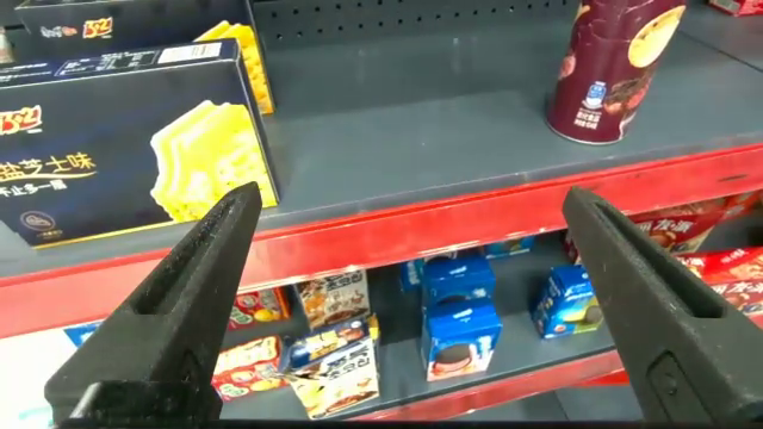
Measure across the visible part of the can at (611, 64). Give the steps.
Actual span: about 6.3 cm
Opposite edges: (568, 50), (652, 78)
Apparent span = sqrt((652 - 568)^2 + (78 - 50)^2) = 89 px
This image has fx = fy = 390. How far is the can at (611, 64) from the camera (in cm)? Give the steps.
Distance from the camera = focal length * actual span / apparent span = 390 * 6.3 / 89 = 27.6 cm
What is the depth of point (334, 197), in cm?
29.0
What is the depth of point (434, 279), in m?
0.567
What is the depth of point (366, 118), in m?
0.352
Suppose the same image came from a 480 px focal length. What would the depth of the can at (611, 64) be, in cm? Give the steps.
Distance from the camera = focal length * actual span / apparent span = 480 * 6.3 / 89 = 34.0 cm
